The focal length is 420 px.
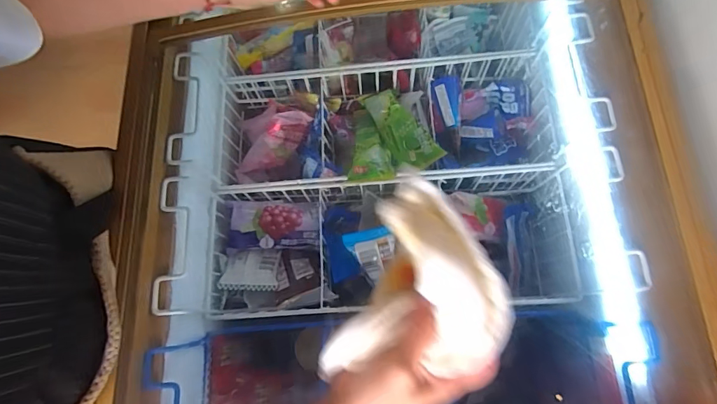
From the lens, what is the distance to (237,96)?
0.753 metres

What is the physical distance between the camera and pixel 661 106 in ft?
1.609

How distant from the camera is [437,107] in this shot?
701 mm

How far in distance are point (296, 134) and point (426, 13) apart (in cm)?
31.4

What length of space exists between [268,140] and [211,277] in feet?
0.767

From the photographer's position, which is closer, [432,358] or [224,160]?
[432,358]

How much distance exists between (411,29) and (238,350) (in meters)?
0.619

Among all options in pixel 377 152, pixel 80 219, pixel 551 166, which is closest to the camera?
pixel 80 219

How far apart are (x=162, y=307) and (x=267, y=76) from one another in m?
0.387

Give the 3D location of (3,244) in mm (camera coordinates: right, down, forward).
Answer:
(-270, 31, 334)

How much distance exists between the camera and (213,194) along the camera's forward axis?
0.652m

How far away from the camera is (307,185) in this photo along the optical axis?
2.087ft

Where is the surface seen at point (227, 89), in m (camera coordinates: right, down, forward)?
(-0.223, -0.193, 0.716)

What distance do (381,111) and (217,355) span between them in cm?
45.4

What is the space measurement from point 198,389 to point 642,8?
733 mm

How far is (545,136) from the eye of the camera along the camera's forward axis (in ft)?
2.044

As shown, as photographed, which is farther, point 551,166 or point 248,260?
point 248,260

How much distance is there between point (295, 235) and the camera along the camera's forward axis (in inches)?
26.96

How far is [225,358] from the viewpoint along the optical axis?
64.3cm

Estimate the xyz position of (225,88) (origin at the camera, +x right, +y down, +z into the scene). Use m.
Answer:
(-0.224, -0.193, 0.711)

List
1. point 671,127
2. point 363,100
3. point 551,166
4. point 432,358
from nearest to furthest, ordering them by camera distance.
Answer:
point 432,358
point 671,127
point 551,166
point 363,100

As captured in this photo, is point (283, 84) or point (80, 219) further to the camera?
point (283, 84)

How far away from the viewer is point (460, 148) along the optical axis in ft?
2.202
